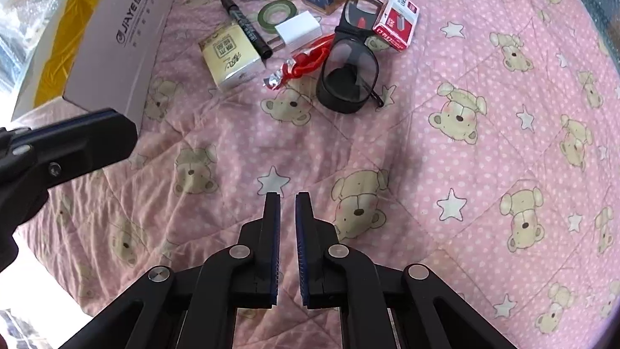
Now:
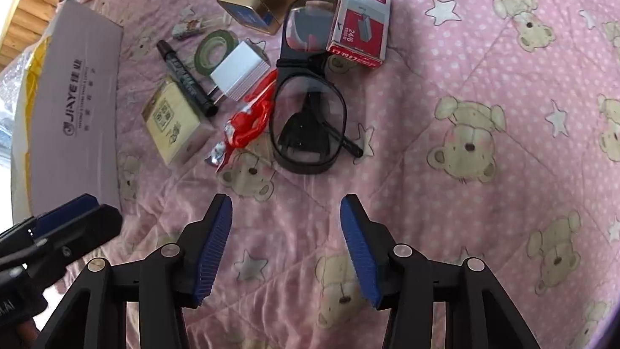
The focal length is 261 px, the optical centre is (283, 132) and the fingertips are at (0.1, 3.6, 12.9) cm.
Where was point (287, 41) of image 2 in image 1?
[345, 17]
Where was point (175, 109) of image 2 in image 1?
[238, 43]
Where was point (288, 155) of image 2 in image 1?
[331, 91]
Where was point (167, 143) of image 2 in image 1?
[223, 67]
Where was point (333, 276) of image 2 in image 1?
[351, 190]
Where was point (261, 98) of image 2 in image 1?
[320, 47]
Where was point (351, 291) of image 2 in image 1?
[366, 204]
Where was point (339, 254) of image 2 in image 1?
[359, 171]
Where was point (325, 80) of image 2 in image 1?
[367, 48]
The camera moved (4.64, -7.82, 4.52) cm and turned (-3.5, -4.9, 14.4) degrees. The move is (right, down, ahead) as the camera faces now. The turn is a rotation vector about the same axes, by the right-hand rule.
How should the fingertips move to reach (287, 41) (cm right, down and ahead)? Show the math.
Match in image 1: (345, 17)
Lens distortion: too large to triangulate
Depth: about 18.3 cm
Right of the camera: about 0.3 cm
Down from the camera: about -6.7 cm
From the fingertips = (right, down, depth) - fingertips = (0.3, -6.7, 18.3) - (0.1, 3.6, 12.9) = (0.2, -10.3, 5.4) cm
Between the fingers? no
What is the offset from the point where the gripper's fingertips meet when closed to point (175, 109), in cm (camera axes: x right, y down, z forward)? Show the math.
Match in image 1: (238, 43)
Lens distortion: small
Without the rotation = (238, 43) rotated by (3.5, 4.9, -14.4) degrees = (237, 38)
Shift in y = 38 - 109 = -71 px
Pixels from centre = 38 - 132 = -94 px
Depth = (focal length * move down - pixels from centre * move ahead) / shift = (261 * (-7.82) - (-94) * 4.52) / (-71) = (-2041.02 - (-424.88)) / (-71) = -1616.14 / (-71) = 22.8 cm
Right of the camera: about -10.1 cm
Down from the camera: about -2.2 cm
From the fingertips = (right, down, depth) - fingertips = (-10.1, -2.2, 22.8) - (0.1, 3.6, 12.9) = (-10.2, -5.8, 9.9) cm
Between the fingers? no
